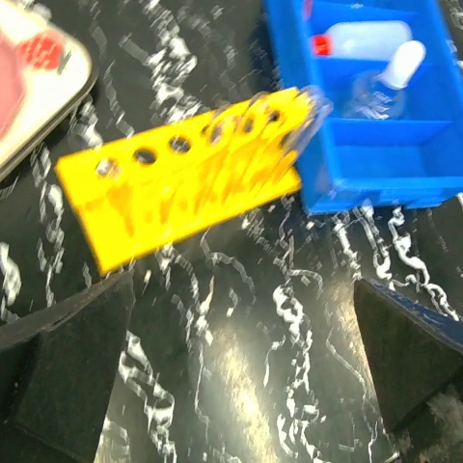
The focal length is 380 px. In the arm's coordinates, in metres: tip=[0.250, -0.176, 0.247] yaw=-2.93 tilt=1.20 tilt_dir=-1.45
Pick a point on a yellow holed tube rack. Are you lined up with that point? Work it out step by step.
Yellow holed tube rack: at (143, 192)
Going straight down, the gripper lands at: (188, 330)
Gap right in the picture: about -0.052 m
Gap up in the picture: about 0.105 m
Picture right, in the arm's axes = (cos(yaw), sin(yaw)) = (cos(-2.93), sin(-2.93)) = (-0.978, -0.210)
Picture up, in the arm's axes = (-sin(yaw), cos(yaw)) = (0.210, -0.978)
Move = gap right * picture right + gap up * picture up = -0.052 * (-0.978, -0.210) + 0.105 * (0.210, -0.978) = (0.073, -0.092) m
Target = tip + move = (0.250, -0.176) + (0.073, -0.092) = (0.323, -0.268) m
Distance to move = sqrt(0.073^2 + (-0.092)^2) = 0.117 m
Lined up (within 0.02 m)? 0.117 >= 0.02, so no
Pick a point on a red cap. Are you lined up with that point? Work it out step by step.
Red cap: at (322, 43)
Going straight down, the gripper lands at: (188, 330)
Gap right in the picture: about 0.136 m
Gap up in the picture: about 0.343 m
Picture right, in the arm's axes = (cos(yaw), sin(yaw)) = (cos(-2.93), sin(-2.93)) = (-0.978, -0.210)
Picture up, in the arm's axes = (-sin(yaw), cos(yaw)) = (0.210, -0.978)
Move = gap right * picture right + gap up * picture up = 0.136 * (-0.978, -0.210) + 0.343 * (0.210, -0.978) = (-0.061, -0.364) m
Target = tip + move = (0.250, -0.176) + (-0.061, -0.364) = (0.189, -0.540) m
Distance to move = sqrt((-0.061)^2 + (-0.364)^2) = 0.369 m
Lined up (within 0.02 m)? 0.369 >= 0.02, so no
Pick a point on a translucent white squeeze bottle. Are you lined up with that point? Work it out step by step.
Translucent white squeeze bottle: at (363, 39)
Going straight down, the gripper lands at: (188, 330)
Gap right in the picture: about 0.185 m
Gap up in the picture: about 0.351 m
Picture right, in the arm's axes = (cos(yaw), sin(yaw)) = (cos(-2.93), sin(-2.93)) = (-0.978, -0.210)
Picture up, in the arm's axes = (-sin(yaw), cos(yaw)) = (0.210, -0.978)
Move = gap right * picture right + gap up * picture up = 0.185 * (-0.978, -0.210) + 0.351 * (0.210, -0.978) = (-0.107, -0.382) m
Target = tip + move = (0.250, -0.176) + (-0.107, -0.382) = (0.143, -0.558) m
Distance to move = sqrt((-0.107)^2 + (-0.382)^2) = 0.397 m
Lined up (within 0.02 m)? 0.397 >= 0.02, so no
